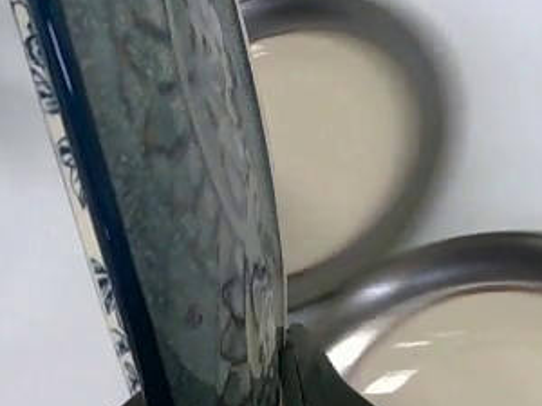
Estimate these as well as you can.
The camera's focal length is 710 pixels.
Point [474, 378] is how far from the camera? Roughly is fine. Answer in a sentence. Point [474, 378] is at a depth of 33 centimeters.
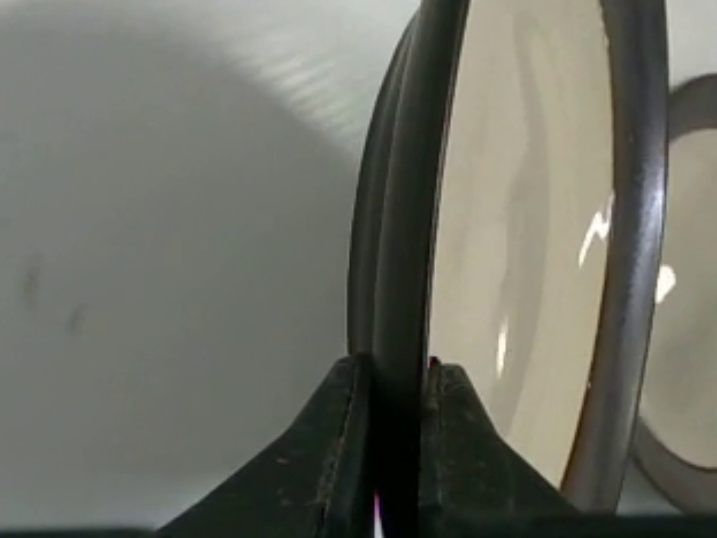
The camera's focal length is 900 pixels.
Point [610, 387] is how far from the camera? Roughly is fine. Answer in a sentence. Point [610, 387] is at a depth of 26 centimeters.
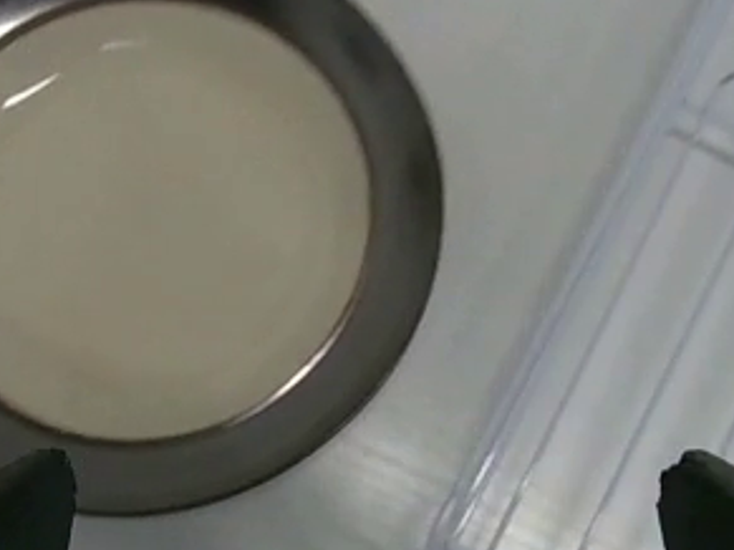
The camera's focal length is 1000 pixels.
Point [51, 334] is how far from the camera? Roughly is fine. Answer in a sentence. Point [51, 334] is at a depth of 37 centimeters.
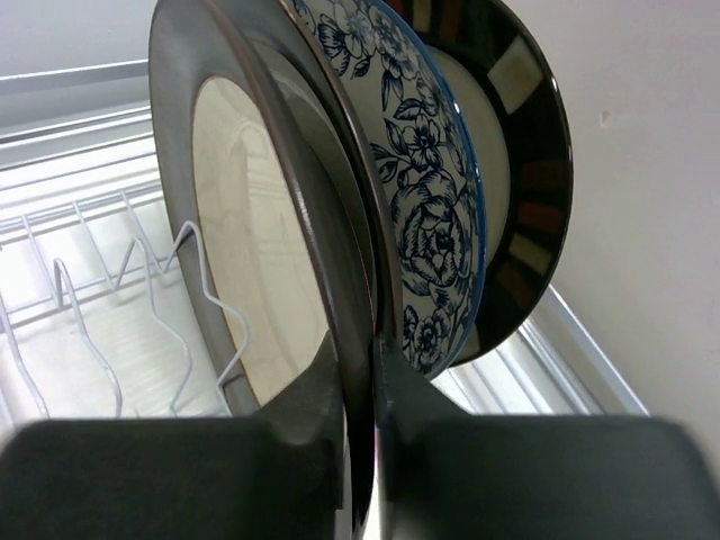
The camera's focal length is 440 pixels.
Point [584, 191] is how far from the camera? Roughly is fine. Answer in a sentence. Point [584, 191] is at a depth of 36 centimeters.
